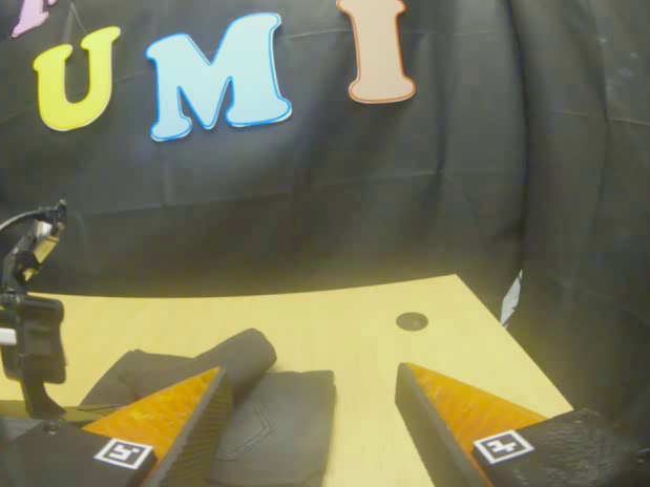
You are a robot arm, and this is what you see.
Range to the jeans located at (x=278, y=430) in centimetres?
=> ~30.3 centimetres
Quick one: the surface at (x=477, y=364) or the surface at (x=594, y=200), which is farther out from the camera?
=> the surface at (x=594, y=200)
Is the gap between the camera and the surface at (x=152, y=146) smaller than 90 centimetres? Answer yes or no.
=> yes
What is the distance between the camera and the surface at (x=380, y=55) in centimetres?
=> ~61.6 centimetres
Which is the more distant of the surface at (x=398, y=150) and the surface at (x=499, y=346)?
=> the surface at (x=398, y=150)
